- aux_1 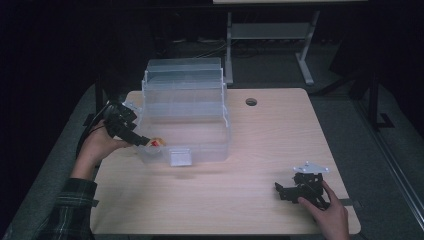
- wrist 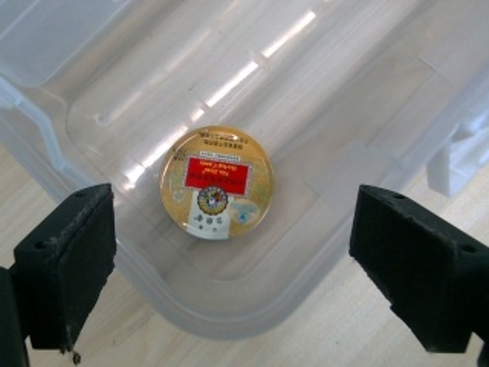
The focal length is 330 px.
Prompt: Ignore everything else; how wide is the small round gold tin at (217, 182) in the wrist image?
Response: Approx. 6.8 centimeters

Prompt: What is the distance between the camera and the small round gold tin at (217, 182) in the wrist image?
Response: Approx. 19.9 centimeters

